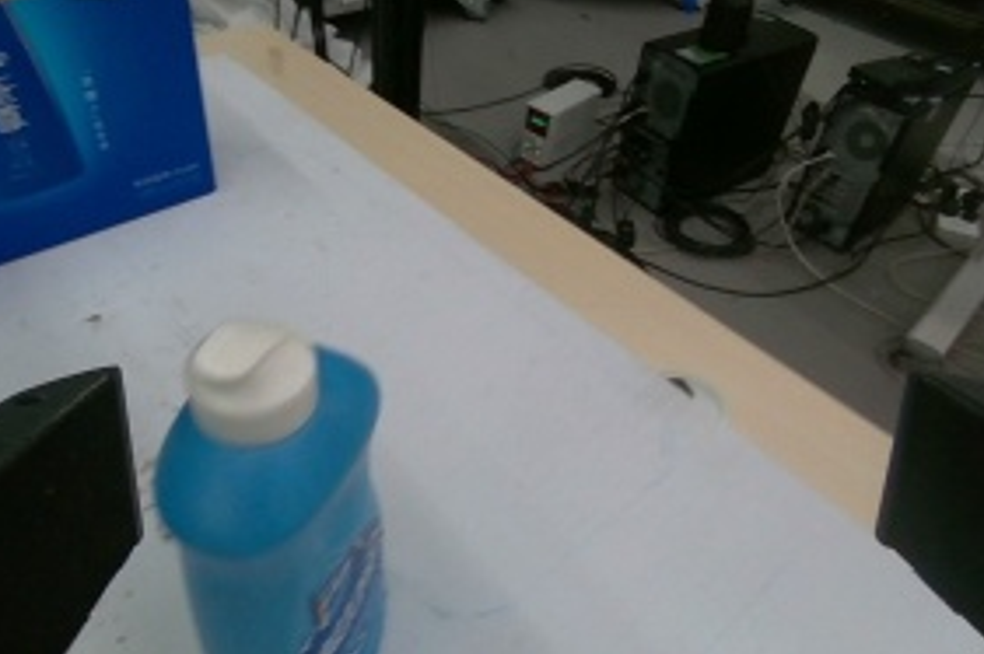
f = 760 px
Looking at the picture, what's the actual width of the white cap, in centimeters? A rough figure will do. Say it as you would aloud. four centimetres
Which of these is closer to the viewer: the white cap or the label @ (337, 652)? the white cap
